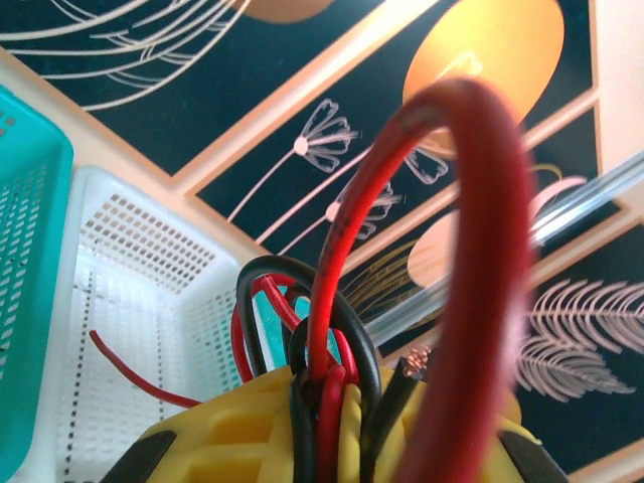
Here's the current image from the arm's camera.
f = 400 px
Estimate the distance between the camera and pixel (56,218).
Answer:
About 33 centimeters.
Farther one, pixel (216,278) or pixel (162,41)?
Answer:
Pixel (216,278).
how far away is pixel (642,361) from the camera in this shot
Answer:
About 69 centimeters.
I'm wondering how far pixel (404,21) is from pixel (139,77).
Answer:
About 33 centimeters.
Which is farther from the spot the photo was taken from, pixel (404,21) or pixel (348,431)?
Answer:
Pixel (404,21).
Depth reading at pixel (139,77)?
Answer:
About 45 centimeters.
